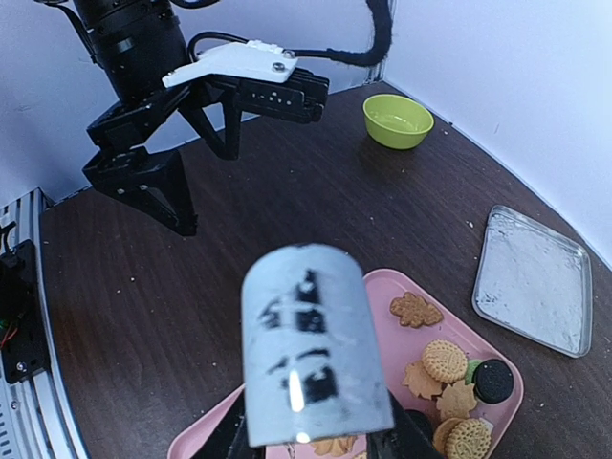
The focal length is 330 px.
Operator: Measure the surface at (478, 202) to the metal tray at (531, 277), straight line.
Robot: 13.7 centimetres.
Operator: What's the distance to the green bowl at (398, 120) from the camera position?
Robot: 51.5 centimetres.
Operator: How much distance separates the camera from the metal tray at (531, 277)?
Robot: 35.4 centimetres.
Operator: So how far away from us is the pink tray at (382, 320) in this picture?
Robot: 31.6 centimetres.
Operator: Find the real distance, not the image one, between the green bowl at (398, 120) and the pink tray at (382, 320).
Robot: 34.8 centimetres.
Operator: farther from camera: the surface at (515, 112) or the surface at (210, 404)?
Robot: The surface at (515, 112).
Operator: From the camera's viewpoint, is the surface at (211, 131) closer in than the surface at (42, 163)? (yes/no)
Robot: Yes.
